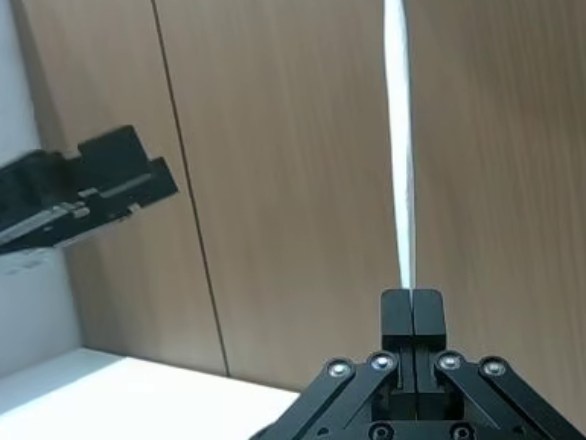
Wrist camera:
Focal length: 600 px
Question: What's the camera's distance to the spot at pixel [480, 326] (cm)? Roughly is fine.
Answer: It's 39 cm away.

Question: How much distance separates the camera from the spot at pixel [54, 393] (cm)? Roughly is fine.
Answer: Maybe 70 cm.

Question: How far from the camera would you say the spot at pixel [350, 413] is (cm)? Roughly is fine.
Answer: I'd say 13 cm.

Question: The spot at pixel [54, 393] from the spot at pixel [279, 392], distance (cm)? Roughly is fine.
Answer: About 28 cm, straight-line.

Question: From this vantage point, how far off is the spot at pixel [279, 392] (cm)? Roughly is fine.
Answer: Looks like 56 cm.

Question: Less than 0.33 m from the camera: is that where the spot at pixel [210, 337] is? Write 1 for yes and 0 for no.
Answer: 0

